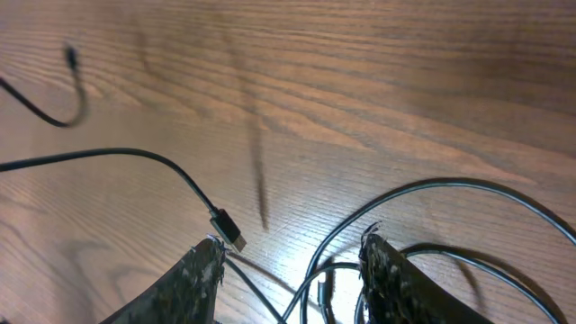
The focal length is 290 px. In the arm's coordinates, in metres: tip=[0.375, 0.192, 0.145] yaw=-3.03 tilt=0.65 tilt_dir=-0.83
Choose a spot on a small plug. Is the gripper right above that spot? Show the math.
Small plug: at (222, 223)
Spot straight below the gripper: (364, 219)
Gap right in the picture ≈ -0.122 m
Gap up in the picture ≈ -0.008 m
Picture right, in the arm's axes = (cos(yaw), sin(yaw)) = (cos(-3.03), sin(-3.03)) = (-0.994, -0.111)
Picture up, in the arm's axes = (-sin(yaw), cos(yaw)) = (0.111, -0.994)
Move = gap right × picture right + gap up × picture up = -0.122 × (-0.994, -0.111) + (-0.008) × (0.111, -0.994) = (0.120, 0.021) m
Target = tip + move = (0.375, 0.192) + (0.120, 0.021) = (0.495, 0.213) m
Length of the move = √(0.120² + 0.021²) = 0.122 m
Lined up (within 0.02 m)? 0.122 ≥ 0.02, so no
